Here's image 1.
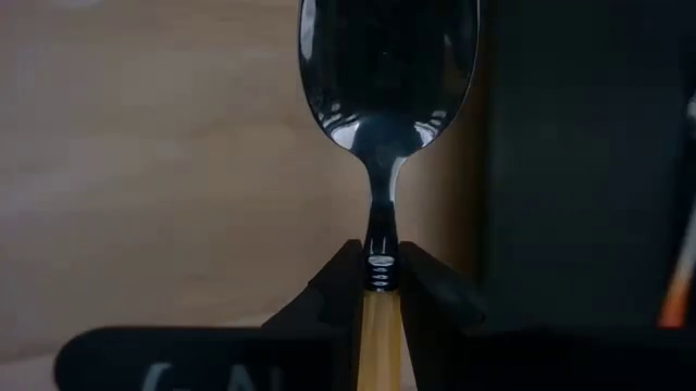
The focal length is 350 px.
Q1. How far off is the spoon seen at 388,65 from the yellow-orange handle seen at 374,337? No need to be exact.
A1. 72 millimeters

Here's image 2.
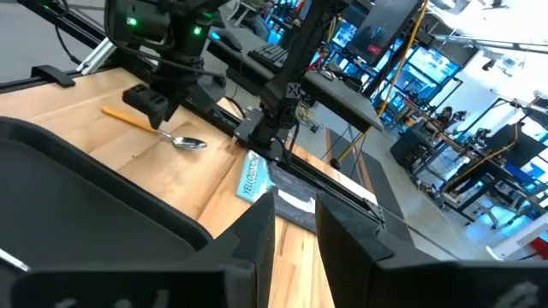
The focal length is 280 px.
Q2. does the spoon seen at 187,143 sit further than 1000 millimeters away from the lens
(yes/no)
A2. no

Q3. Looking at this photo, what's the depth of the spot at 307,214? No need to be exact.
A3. 573 millimeters

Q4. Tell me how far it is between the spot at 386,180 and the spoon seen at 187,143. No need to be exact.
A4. 3237 millimeters

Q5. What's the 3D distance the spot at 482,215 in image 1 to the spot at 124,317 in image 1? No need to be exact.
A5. 141 millimeters

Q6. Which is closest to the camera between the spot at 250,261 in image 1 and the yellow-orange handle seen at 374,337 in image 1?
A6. the yellow-orange handle seen at 374,337 in image 1

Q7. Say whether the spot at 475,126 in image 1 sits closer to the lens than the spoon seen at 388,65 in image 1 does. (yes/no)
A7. no

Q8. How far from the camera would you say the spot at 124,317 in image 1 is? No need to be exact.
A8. 118 millimeters

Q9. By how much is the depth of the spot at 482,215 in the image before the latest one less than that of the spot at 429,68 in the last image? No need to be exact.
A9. 4410 millimeters

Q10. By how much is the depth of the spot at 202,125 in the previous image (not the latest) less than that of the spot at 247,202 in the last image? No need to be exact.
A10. 397 millimeters

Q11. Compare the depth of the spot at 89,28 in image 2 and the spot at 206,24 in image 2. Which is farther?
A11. the spot at 89,28 in image 2

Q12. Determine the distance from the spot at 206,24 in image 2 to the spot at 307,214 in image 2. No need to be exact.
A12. 395 millimeters

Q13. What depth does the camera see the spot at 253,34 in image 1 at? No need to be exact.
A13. 112 millimeters

